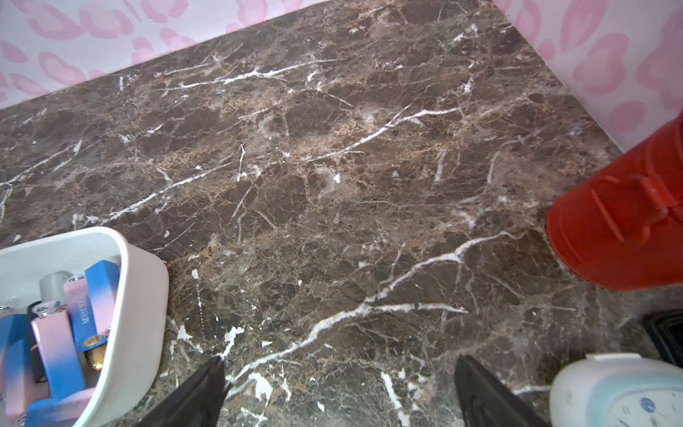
Query: how far should the hand go to the side and up or down to be in front of the clock
1) right 18.0 centimeters, up 7.6 centimeters 2) left 18.0 centimeters, down 7.6 centimeters 3) left 18.0 centimeters, up 7.6 centimeters 4) right 18.0 centimeters, down 7.6 centimeters
Result: 4) right 18.0 centimeters, down 7.6 centimeters
Query: find the forward offset of the clock from the fingertips along the gripper's axis
1) 14.8 centimeters 2) 3.0 centimeters 3) 8.7 centimeters 4) 5.2 centimeters
Result: 2) 3.0 centimeters
